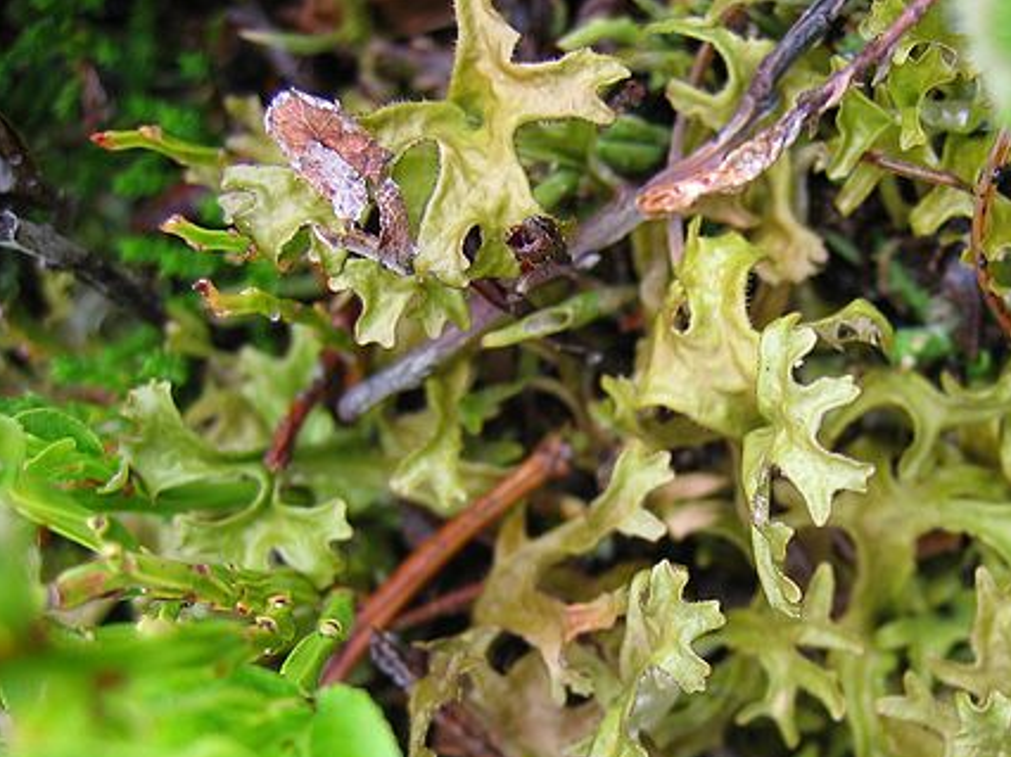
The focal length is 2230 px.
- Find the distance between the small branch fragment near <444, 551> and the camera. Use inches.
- 8 inches
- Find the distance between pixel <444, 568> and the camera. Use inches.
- 8 inches
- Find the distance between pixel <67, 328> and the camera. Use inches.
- 8 inches
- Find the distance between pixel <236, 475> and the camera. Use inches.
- 7 inches
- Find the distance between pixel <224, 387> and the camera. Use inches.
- 8 inches
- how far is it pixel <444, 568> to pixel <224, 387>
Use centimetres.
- 3 centimetres
